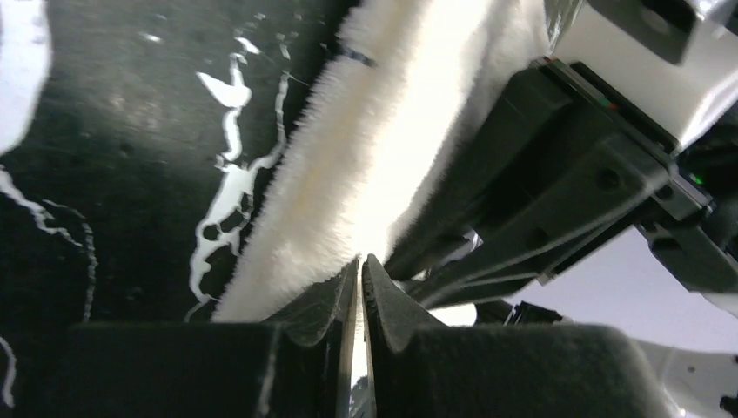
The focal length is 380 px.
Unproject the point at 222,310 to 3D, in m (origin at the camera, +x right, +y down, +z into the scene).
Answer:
(-0.042, 0.030, 0.113)

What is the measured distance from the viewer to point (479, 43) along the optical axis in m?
0.152

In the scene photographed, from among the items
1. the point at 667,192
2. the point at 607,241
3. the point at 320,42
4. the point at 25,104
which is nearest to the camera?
the point at 25,104

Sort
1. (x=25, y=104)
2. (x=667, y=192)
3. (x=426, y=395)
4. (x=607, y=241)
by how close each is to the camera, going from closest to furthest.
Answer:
(x=426, y=395) → (x=25, y=104) → (x=667, y=192) → (x=607, y=241)

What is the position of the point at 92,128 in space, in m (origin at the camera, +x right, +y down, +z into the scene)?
(-0.047, -0.015, 0.064)

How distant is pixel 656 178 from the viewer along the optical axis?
4.72 inches

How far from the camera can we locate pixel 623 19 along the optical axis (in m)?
0.130

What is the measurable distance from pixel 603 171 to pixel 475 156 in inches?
1.87

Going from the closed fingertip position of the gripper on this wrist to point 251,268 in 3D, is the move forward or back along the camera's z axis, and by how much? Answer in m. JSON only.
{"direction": "back", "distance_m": 0.035}

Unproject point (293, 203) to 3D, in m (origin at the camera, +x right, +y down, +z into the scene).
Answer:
(-0.021, -0.003, 0.116)

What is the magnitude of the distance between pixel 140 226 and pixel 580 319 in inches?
35.58

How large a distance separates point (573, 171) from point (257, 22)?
0.376 feet

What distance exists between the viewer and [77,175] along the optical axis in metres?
0.066

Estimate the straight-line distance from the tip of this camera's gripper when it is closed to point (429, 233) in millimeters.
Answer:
36

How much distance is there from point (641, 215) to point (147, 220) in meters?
0.169

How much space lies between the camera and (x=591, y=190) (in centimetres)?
13.1

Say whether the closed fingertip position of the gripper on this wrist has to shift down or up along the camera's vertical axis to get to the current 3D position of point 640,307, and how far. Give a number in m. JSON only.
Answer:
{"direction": "down", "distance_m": 0.165}

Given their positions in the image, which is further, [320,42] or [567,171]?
[567,171]

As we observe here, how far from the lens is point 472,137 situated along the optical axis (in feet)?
0.528

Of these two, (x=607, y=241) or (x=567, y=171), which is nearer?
(x=567, y=171)

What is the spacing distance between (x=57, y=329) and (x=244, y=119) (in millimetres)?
59

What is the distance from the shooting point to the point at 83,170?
66 mm

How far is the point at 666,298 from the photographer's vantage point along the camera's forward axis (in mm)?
690

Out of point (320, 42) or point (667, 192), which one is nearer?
point (320, 42)

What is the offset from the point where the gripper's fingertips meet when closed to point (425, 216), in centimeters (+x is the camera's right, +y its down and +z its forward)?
(3.0, -1.7, 1.7)

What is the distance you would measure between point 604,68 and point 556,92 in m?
0.022

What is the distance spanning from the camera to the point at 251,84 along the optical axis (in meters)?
0.087
